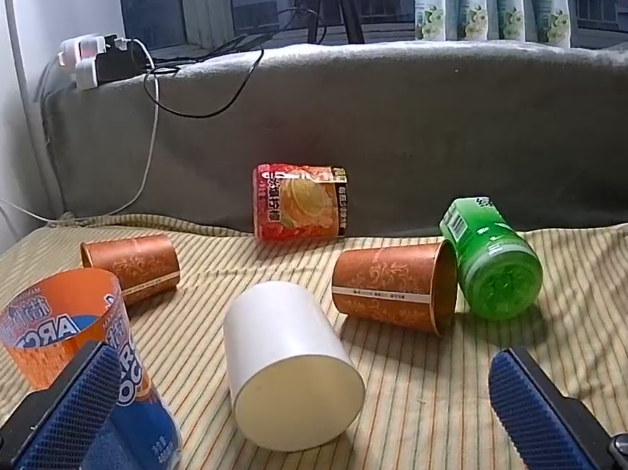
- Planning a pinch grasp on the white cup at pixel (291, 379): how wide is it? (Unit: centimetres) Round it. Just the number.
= 7
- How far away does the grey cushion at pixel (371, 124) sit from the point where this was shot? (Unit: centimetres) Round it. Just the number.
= 48
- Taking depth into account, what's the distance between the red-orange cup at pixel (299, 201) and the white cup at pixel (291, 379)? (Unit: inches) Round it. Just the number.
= 10
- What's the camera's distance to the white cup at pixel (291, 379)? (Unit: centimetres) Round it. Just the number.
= 22
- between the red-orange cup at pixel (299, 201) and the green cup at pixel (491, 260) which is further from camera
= red-orange cup
